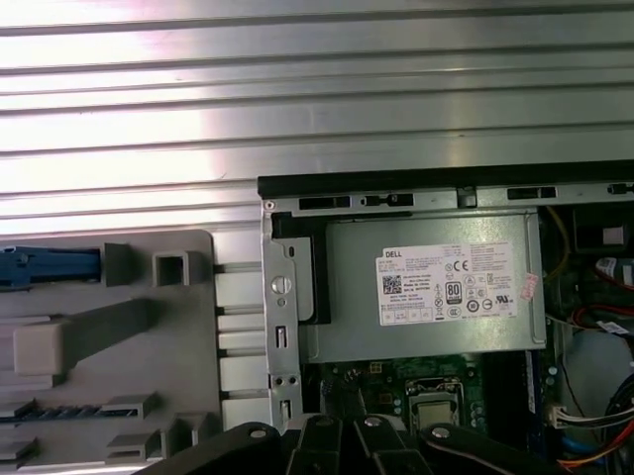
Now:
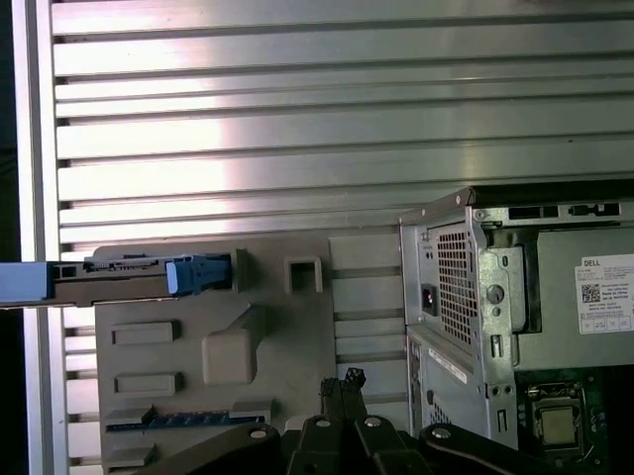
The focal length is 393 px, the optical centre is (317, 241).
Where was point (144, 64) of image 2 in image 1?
[31, 60]
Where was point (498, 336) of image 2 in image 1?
[284, 327]
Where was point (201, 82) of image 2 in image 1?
[88, 79]
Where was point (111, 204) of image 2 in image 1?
out of view
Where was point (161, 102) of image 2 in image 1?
[49, 98]
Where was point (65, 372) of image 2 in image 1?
out of view
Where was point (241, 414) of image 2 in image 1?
[115, 407]
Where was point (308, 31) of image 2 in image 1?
[195, 27]
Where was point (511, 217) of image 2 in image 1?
[302, 207]
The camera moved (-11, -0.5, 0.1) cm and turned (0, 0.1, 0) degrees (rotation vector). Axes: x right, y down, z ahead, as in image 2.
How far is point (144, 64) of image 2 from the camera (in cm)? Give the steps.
Same point in image 1: (31, 60)
Lens distortion: small
Without the rotation = (31, 60) rotated by (0, -0.1, 0) degrees = (30, 60)
Disparity in x = 30 − 144 = -114 px
Pixels from centre = 30 − 317 = -287 px
Depth = (focal length × move right − pixels from centre × move ahead) ÷ disparity = (393 × (-11) − (-287) × 0.1) ÷ (-114) = (-4323 − (-28.7)) ÷ (-114) = -4294.3 ÷ (-114) = 37.7 cm
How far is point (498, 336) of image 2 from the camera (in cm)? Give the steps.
Same point in image 1: (284, 327)
Lens distortion: small
Without the rotation = (284, 327) rotated by (0, -0.1, 0) degrees = (283, 327)
Disparity in x = 283 − 498 = -215 px
Pixels from centre = 283 − 317 = -34 px
Depth = (focal length × move right − pixels from centre × move ahead) ÷ disparity = (393 × (-11) − (-34) × 0.1) ÷ (-215) = (-4323 − (-3.4)) ÷ (-215) = -4319.6 ÷ (-215) = 20.1 cm
